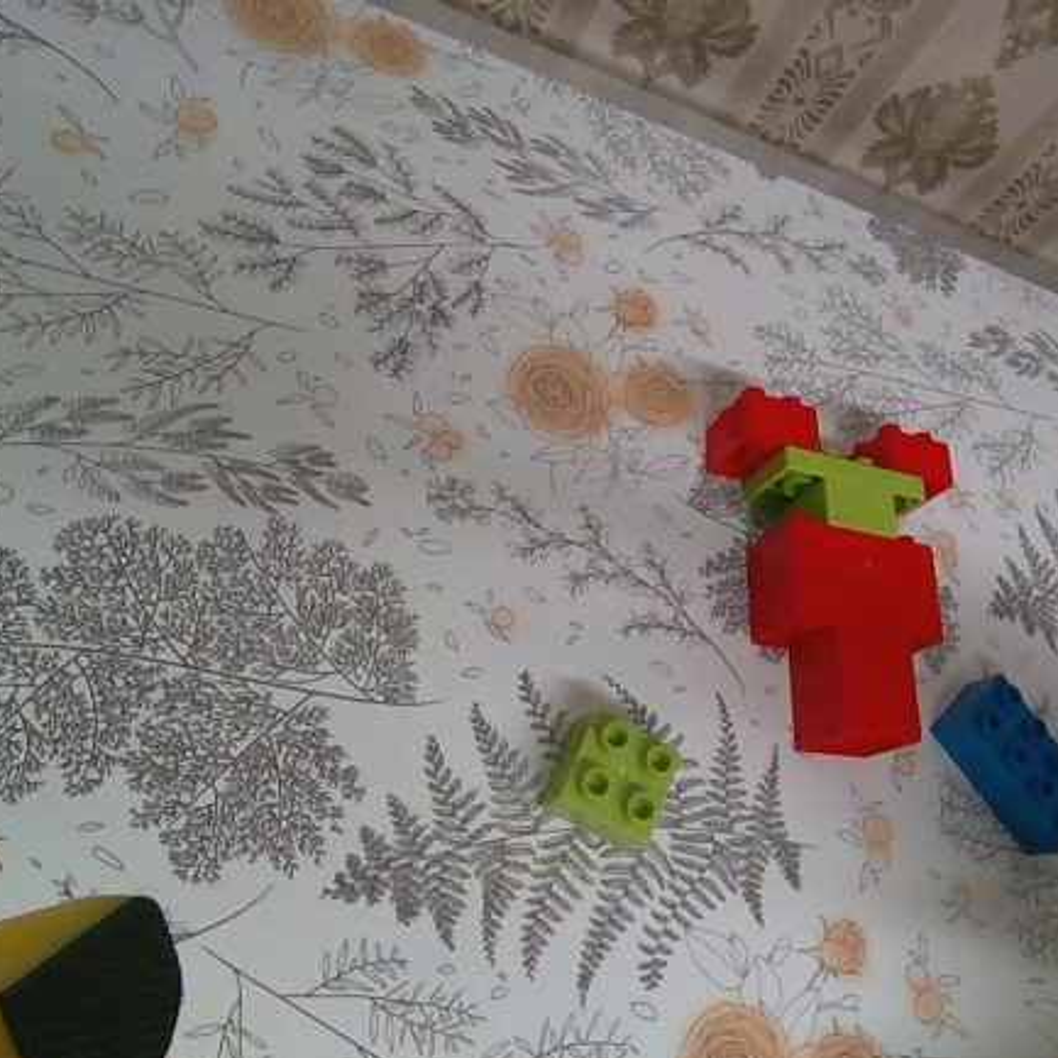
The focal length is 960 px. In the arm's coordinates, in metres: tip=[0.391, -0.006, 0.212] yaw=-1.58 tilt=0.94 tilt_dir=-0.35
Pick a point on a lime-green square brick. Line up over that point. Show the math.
Lime-green square brick: at (616, 770)
Where the gripper would land: (335, 984)
Offset right in the picture ≈ 0.075 m
Offset up in the picture ≈ 0.061 m
Picture right, in the arm's axes = (cos(yaw), sin(yaw)) = (cos(-1.58), sin(-1.58)) = (-0.009, -1.000)
Picture up, in the arm's axes = (-sin(yaw), cos(yaw)) = (1.000, -0.009)
Move = offset right * picture right + offset up * picture up = 0.075 * (-0.009, -1.000) + 0.061 * (1.000, -0.009) = (0.060, -0.076) m
New position = tip + move = (0.391, -0.006) + (0.060, -0.076) = (0.451, -0.082) m
Distance to move = sqrt(0.060^2 + (-0.076)^2) = 0.097 m
Lined up before moving (within 0.02 m)? 0.097 >= 0.02, so no
